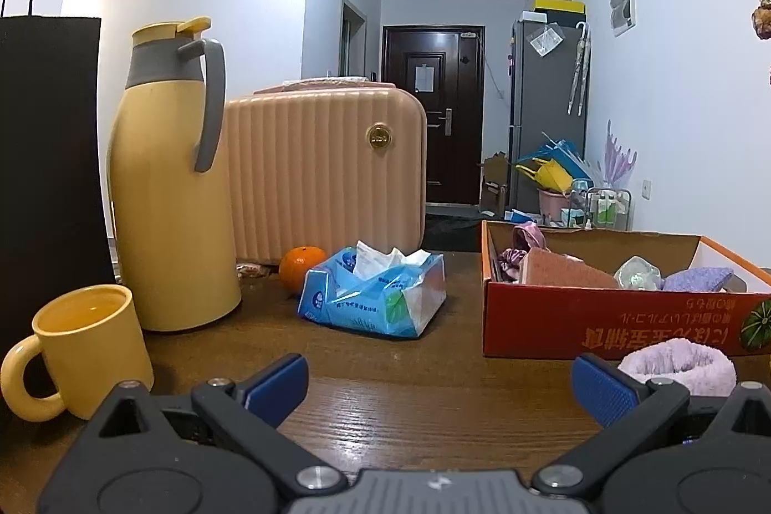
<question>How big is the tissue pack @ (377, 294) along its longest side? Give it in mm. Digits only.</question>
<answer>149</answer>
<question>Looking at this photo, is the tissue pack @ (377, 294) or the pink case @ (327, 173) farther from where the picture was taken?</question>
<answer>pink case</answer>
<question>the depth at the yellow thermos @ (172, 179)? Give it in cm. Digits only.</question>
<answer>32.0</answer>
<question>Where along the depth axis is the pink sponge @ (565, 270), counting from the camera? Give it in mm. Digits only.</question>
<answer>378</answer>
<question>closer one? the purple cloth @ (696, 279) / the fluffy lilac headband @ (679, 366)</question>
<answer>fluffy lilac headband</answer>
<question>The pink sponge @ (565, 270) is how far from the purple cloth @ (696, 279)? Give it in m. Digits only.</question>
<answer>0.148</answer>
